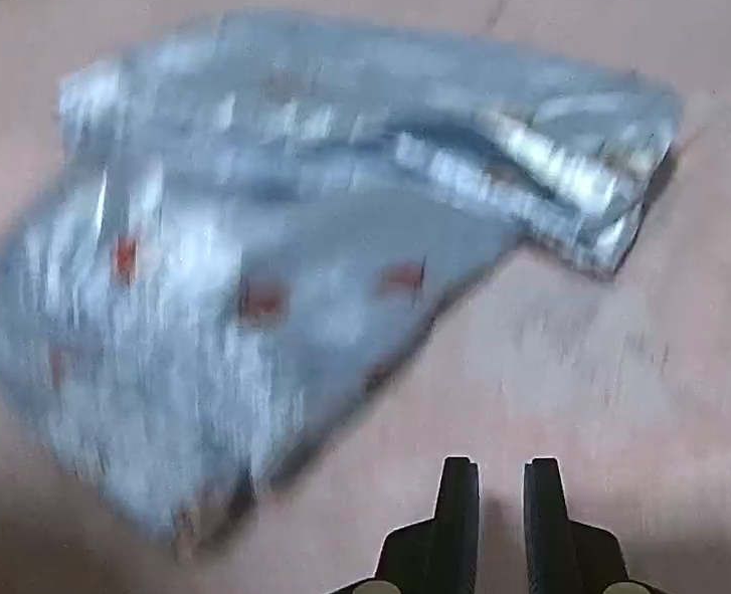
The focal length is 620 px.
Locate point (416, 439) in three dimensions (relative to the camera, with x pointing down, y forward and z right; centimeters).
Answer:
(4.4, 19.0, 1.5)

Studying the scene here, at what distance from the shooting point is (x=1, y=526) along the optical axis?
0.178 m

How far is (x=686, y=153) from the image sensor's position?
11.49 inches

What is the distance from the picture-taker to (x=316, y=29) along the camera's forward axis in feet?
1.102

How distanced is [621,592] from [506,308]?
0.157 m

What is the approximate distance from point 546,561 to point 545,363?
12.8 centimetres

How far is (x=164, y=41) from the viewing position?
1.111ft

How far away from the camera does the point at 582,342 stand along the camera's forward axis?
0.686 ft

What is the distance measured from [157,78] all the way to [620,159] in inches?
9.61

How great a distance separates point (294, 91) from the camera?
0.983 ft

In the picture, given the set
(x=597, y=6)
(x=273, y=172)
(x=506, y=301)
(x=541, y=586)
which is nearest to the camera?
(x=541, y=586)

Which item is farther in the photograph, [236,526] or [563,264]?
[563,264]

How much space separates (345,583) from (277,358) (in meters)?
0.066

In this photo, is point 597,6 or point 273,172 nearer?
point 273,172

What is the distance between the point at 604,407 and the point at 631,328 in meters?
0.038

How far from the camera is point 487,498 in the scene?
0.567ft

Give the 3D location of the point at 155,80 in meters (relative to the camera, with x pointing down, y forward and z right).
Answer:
(-0.117, 0.316, -0.120)

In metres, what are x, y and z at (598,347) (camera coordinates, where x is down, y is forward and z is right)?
(0.018, 0.207, 0.081)

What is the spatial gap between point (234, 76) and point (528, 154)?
170mm

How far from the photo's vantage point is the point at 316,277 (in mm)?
199

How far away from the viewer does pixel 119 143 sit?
0.982ft

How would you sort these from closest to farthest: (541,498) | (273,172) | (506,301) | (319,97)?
(541,498) < (506,301) < (273,172) < (319,97)

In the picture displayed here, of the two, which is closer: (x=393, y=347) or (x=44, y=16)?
(x=393, y=347)
